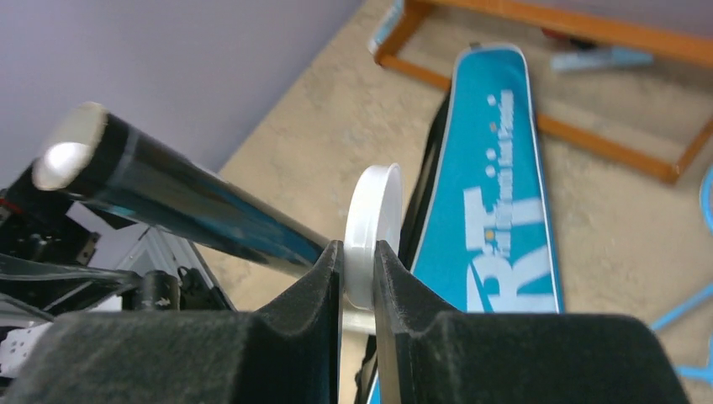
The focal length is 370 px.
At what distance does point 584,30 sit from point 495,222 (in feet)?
0.761

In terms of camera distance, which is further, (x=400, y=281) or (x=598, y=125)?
(x=598, y=125)

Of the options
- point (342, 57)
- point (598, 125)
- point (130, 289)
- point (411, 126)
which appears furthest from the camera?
point (342, 57)

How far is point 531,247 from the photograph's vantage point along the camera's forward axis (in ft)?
1.449

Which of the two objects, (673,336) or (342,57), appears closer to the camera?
(673,336)

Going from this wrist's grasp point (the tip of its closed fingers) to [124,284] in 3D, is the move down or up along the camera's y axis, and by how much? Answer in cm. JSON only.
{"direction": "down", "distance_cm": 5.3}

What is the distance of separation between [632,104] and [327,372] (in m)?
0.553

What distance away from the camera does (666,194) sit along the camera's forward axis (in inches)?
16.41

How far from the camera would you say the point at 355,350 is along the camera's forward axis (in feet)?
1.671

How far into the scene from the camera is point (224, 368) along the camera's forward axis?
1.26 inches

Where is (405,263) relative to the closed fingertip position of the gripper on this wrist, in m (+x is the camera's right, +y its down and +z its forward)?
(0.061, 0.062, 0.367)

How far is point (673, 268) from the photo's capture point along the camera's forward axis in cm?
38.9

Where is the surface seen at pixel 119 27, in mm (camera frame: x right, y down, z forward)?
(-391, -290, 579)

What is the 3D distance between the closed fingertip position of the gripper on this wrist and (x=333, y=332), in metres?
0.059

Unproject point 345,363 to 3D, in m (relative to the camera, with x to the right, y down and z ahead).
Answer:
(-0.024, 0.216, 0.508)

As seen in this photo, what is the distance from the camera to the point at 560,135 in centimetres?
47.5

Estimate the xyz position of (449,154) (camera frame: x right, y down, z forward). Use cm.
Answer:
(12.5, -7.8, 53.0)

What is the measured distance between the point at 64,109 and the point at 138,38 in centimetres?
16.8

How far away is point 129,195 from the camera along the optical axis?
10.15 inches

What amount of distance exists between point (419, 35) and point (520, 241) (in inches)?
17.15

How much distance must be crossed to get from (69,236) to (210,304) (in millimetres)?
317

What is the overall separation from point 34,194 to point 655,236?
64.3cm

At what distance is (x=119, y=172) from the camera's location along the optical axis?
0.804 feet

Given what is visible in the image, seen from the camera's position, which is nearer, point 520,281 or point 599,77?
point 520,281

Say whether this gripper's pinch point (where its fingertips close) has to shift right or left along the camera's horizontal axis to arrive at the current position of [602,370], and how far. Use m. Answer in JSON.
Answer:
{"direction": "right", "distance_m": 0.022}

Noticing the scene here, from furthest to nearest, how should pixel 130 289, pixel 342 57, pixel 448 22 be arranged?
pixel 342 57 > pixel 448 22 > pixel 130 289

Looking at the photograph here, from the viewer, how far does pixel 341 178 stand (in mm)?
633
